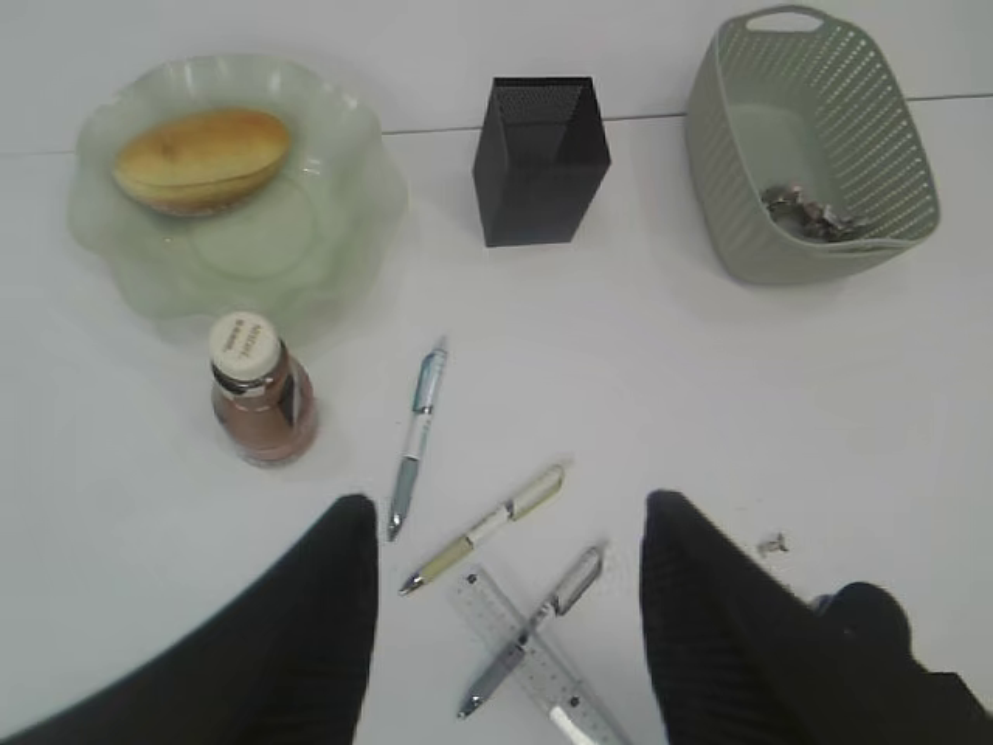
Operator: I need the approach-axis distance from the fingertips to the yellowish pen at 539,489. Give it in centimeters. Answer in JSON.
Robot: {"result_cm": 35.5}
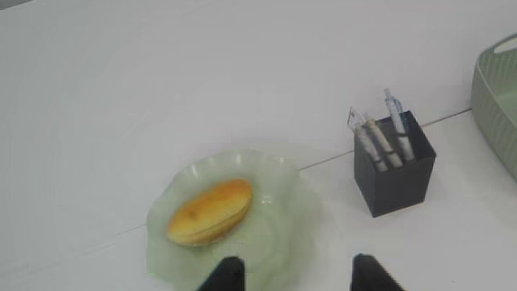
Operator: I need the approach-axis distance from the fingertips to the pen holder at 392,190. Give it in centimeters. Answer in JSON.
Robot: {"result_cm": 38.2}
